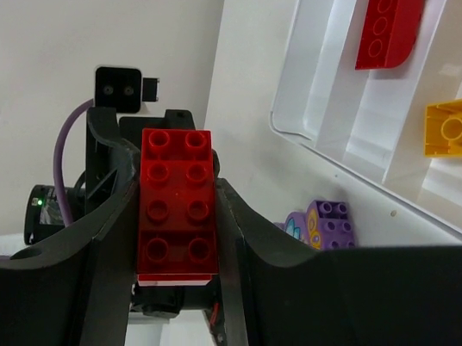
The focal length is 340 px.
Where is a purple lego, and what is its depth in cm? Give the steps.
Pixel: (329, 227)
Edge pixels: (307, 226), (350, 222)
Apparent span = √((350 − 307)² + (226 − 222)²) = 43 px
True span ≈ 3.5 cm
Depth = focal length × true span ÷ apparent span = 340 × 3.5 ÷ 43 = 27.7 cm
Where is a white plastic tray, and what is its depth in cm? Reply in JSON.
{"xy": [359, 118], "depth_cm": 28.5}
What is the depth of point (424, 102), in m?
0.20
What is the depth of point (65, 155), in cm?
77.2
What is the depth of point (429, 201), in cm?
21.2
